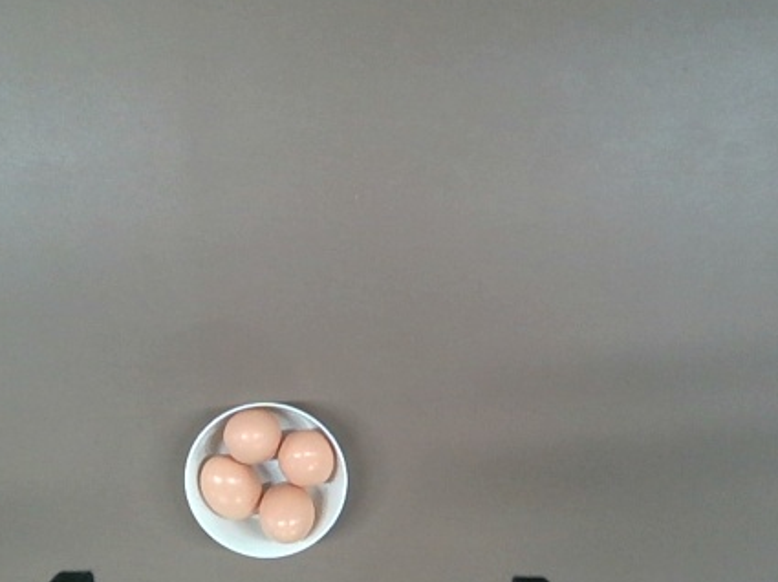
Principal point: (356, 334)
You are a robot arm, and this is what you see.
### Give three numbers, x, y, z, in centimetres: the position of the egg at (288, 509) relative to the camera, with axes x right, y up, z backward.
(-4.9, -12.7, -51.4)

